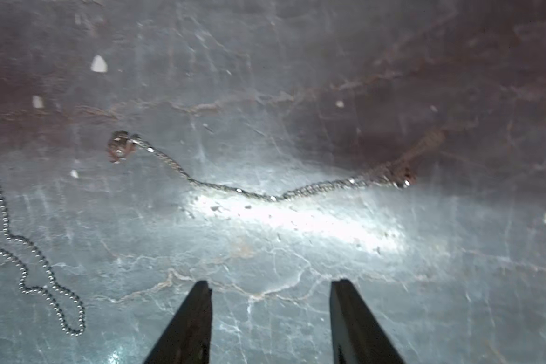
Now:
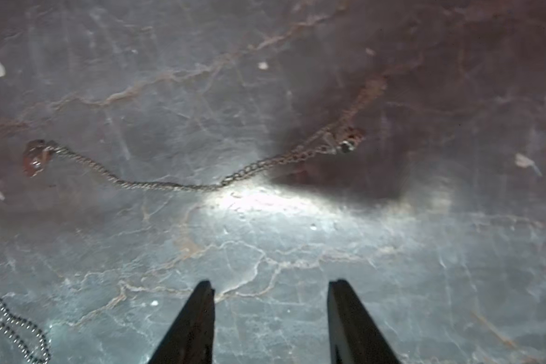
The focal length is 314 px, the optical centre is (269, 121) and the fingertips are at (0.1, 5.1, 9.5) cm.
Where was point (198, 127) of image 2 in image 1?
[271, 145]
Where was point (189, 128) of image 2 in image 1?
[263, 145]
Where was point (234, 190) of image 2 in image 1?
[293, 204]
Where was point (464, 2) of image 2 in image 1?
[519, 83]
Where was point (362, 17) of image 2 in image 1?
[432, 80]
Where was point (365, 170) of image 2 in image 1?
[413, 206]
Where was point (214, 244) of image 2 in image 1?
[265, 248]
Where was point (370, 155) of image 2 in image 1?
[419, 193]
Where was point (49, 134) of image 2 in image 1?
[134, 128]
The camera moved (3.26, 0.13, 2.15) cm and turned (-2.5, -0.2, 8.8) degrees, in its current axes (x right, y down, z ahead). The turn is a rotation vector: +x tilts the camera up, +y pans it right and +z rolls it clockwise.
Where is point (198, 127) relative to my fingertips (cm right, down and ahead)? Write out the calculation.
Same point in image 1: (271, 145)
Lens distortion: small
With the camera's turn undone = (271, 145) rotated by (2.5, 0.2, -8.8) degrees = (275, 131)
Shift in x = 275 − 198 = 77 px
Pixels from centre = 275 − 269 = 6 px
Depth = (focal length × move right − pixels from centre × move ahead) ÷ shift = (314 × 3.26 − 6 × 2.15) ÷ 77 = (1023.64 − 12.9) ÷ 77 = 1010.74 ÷ 77 = 13.1 cm
Right of the camera = (x − centre x) × depth ÷ focal length = (198 − 269) × 13.1 ÷ 314 = -3.0 cm
Down from the camera = (y − centre y) × depth ÷ focal length = (127 − 121) × 13.1 ÷ 314 = 0.3 cm
From the fingertips = (right, down, depth) − fingertips = (-3.0, 0.3, 13.1) − (0.1, 5.1, 9.5) = (-3.1, -4.8, 3.6) cm
Between the fingers? no
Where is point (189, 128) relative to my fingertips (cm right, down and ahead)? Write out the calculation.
Same point in image 1: (263, 145)
Lens distortion: small
With the camera's turn undone = (263, 145) rotated by (2.5, 0.2, -8.8) degrees = (267, 132)
Shift in x = 267 − 189 = 78 px
Pixels from centre = 267 − 269 = -2 px
Depth = (focal length × move right − pixels from centre × move ahead) ÷ shift = (314 × 3.26 − (-2) × 2.15) ÷ 78 = (1023.64 − (-4.3)) ÷ 78 = 1027.94 ÷ 78 = 13.2 cm
Right of the camera = (x − centre x) × depth ÷ focal length = (189 − 269) × 13.2 ÷ 314 = -3.4 cm
Down from the camera = (y − centre y) × depth ÷ focal length = (128 − 121) × 13.2 ÷ 314 = 0.3 cm
From the fingertips = (right, down, depth) − fingertips = (-3.4, 0.3, 13.2) − (0.1, 5.1, 9.5) = (-3.5, -4.8, 3.7) cm
Between the fingers? no
